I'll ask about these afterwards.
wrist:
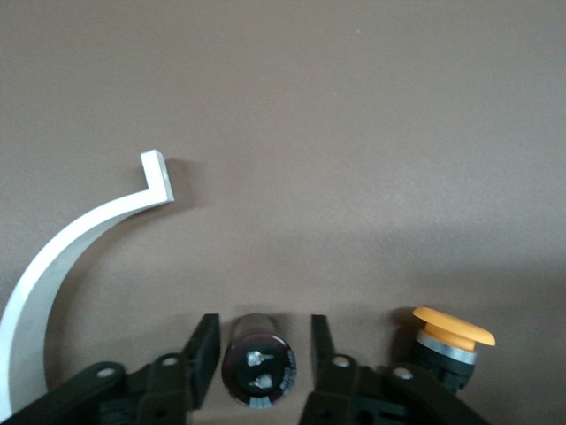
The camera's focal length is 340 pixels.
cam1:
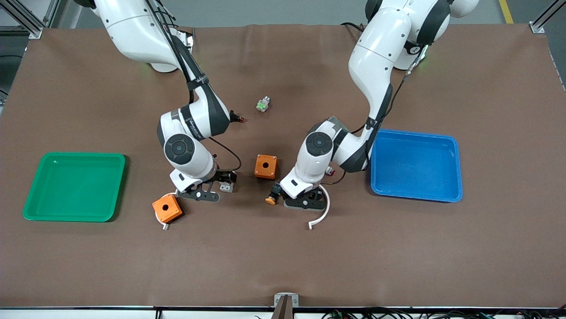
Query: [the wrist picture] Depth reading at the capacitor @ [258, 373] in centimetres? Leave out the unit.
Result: 13.3
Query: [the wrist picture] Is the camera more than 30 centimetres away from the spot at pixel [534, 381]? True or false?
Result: False
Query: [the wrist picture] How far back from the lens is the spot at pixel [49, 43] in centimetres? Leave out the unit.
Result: 18.4
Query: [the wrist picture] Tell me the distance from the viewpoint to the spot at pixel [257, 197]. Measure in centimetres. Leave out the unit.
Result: 18.7
